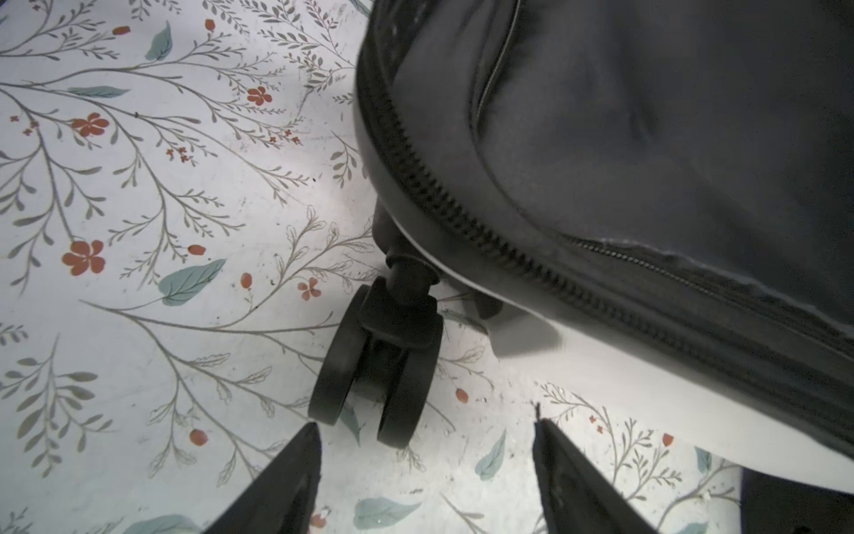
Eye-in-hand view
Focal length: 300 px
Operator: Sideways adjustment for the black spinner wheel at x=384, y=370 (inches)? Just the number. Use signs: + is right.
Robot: -0.7
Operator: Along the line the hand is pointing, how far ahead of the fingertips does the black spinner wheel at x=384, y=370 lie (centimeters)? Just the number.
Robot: 3.5
